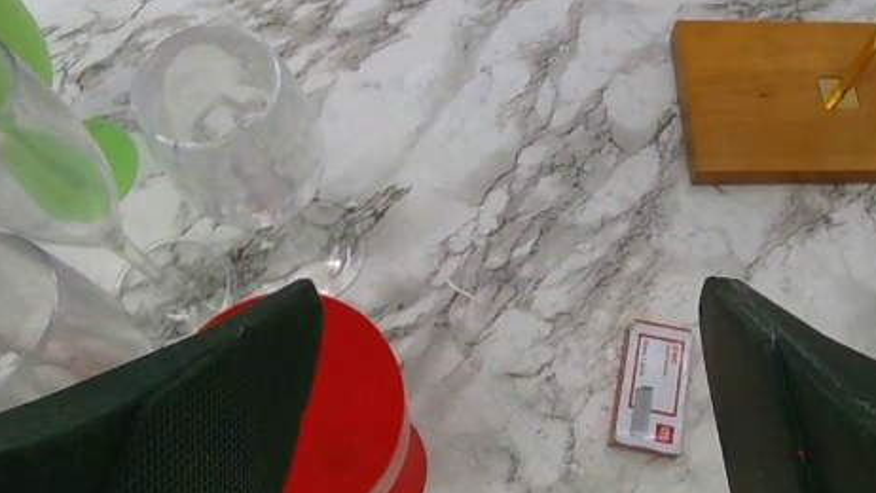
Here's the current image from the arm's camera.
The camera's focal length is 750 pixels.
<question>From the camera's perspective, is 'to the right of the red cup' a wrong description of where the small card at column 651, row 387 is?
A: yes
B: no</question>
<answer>B</answer>
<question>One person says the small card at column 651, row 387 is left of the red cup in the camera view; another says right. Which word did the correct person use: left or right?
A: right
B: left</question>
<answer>A</answer>
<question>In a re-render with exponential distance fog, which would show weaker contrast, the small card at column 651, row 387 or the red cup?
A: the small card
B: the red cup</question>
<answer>A</answer>
